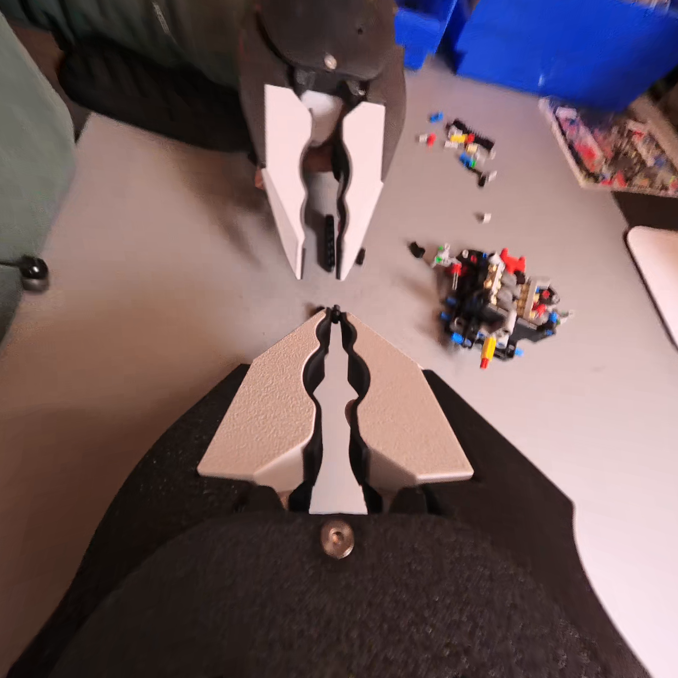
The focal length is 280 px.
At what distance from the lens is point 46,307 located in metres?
0.181

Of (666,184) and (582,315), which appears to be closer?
(582,315)

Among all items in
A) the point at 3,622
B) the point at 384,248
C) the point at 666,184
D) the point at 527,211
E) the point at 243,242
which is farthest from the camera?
the point at 666,184

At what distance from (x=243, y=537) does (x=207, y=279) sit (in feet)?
0.640

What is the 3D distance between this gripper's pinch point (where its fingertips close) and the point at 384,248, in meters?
0.123

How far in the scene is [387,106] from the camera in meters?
0.168

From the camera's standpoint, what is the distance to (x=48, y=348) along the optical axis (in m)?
0.173

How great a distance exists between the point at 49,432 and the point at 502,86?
0.614 metres

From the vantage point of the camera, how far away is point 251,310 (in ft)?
0.675

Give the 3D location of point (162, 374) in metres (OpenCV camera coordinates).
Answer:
(-0.111, 0.022, 0.179)

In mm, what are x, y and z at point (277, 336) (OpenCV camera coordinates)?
(-44, -2, 201)

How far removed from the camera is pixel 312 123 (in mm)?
161

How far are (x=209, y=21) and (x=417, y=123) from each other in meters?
0.221

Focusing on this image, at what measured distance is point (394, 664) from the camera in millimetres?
37

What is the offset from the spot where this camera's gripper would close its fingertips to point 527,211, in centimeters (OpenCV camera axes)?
(20.1, -12.2, 15.2)

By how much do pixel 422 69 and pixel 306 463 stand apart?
1.680 ft

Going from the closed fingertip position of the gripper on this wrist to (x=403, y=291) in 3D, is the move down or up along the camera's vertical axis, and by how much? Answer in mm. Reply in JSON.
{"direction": "up", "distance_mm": 25}

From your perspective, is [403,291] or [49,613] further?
[403,291]

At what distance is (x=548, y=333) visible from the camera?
0.190m

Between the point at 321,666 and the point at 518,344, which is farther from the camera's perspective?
the point at 518,344

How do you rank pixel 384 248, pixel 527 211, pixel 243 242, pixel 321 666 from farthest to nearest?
pixel 527 211 → pixel 384 248 → pixel 243 242 → pixel 321 666

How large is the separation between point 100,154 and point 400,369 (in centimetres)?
30.4

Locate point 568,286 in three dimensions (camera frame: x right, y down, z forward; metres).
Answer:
(0.219, -0.050, 0.272)

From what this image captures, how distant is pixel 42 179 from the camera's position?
0.625 ft

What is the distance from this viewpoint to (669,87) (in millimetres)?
1485

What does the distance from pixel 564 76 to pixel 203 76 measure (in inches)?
17.97

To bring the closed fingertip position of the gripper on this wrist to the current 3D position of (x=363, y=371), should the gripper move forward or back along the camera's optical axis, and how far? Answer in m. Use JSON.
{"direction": "back", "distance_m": 0.056}
